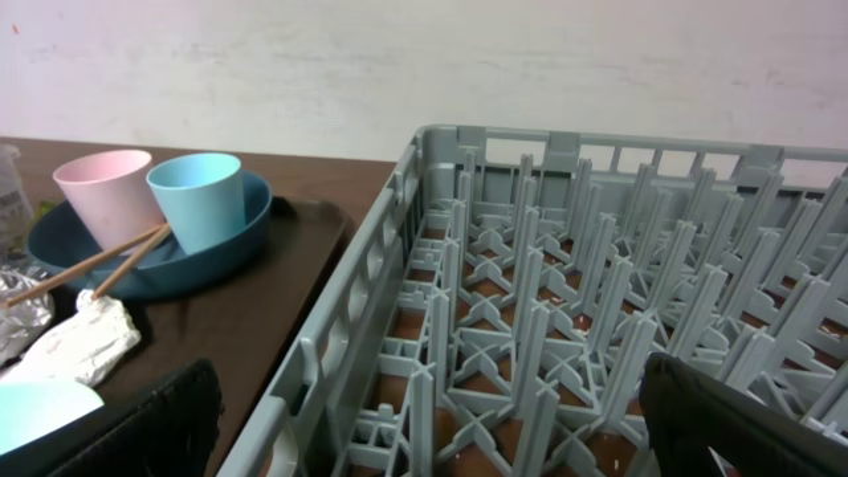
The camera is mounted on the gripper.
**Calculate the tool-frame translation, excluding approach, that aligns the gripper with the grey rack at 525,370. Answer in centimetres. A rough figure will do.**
right 6 cm, down 10 cm

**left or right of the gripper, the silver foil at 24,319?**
left

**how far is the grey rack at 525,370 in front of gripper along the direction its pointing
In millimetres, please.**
119 mm

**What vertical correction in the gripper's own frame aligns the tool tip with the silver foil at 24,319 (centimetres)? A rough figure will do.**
down 12 cm

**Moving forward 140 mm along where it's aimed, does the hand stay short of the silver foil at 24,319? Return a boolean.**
true

